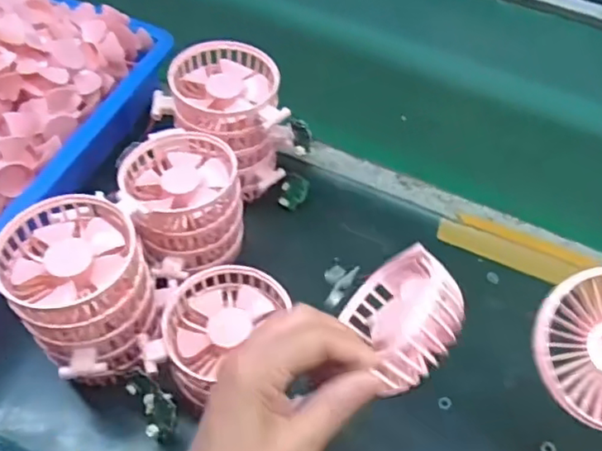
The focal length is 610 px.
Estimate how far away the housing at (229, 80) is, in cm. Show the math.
Endpoints: (167, 82), (280, 82)
True span ≈ 9.6 cm
Span in pixels = 280 − 167 = 113 px
Depth = focal length × true span ÷ span in pixels = 610 × 9.6 ÷ 113 = 51.8 cm
